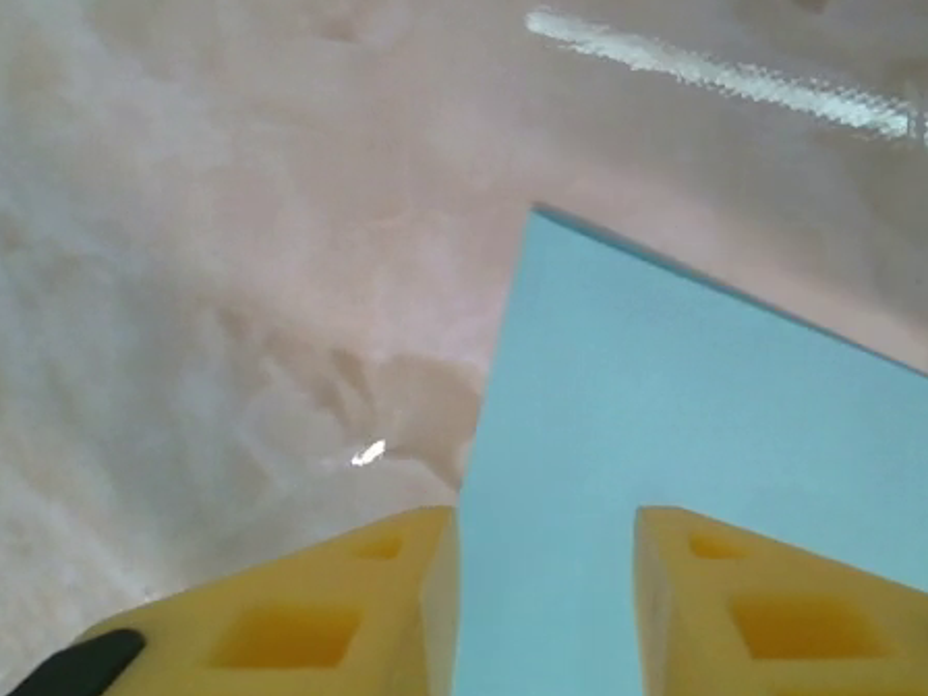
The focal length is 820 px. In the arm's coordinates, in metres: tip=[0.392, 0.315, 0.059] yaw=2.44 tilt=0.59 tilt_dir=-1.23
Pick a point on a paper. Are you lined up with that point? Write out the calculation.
Paper: pixel (647, 388)
Where the gripper would land: (691, 409)
Gap right in the picture ≈ -0.008 m
Gap up in the picture ≈ 0.003 m
Picture right, in the arm's axes = (cos(yaw), sin(yaw)) = (cos(2.44), sin(2.44)) = (-0.764, 0.645)
Picture up, in the arm's axes = (-sin(yaw), cos(yaw)) = (-0.645, -0.764)
Move = gap right · picture right + gap up · picture up = -0.008 · (-0.764, 0.645) + 0.003 · (-0.645, -0.764) = (0.004, -0.007) m
Goal = tip + move = (0.392, 0.315) + (0.004, -0.007) = (0.396, 0.308) m
Distance to move = √(0.004² + (-0.007)²) = 0.008 m
Lined up (within 0.02 m)? 0.008 < 0.02, so yes
